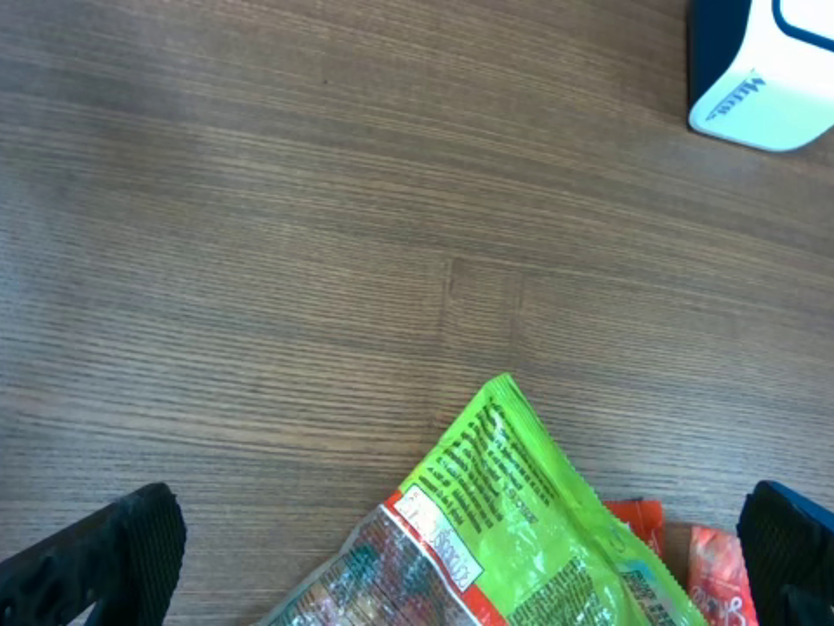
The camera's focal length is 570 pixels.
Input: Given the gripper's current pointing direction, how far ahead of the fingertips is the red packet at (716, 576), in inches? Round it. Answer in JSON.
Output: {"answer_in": 4}
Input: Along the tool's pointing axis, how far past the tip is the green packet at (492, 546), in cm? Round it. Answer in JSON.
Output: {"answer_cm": 9}
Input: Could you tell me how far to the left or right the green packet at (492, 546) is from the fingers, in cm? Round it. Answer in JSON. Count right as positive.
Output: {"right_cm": 1}
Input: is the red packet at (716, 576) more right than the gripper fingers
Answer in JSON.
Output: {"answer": true}
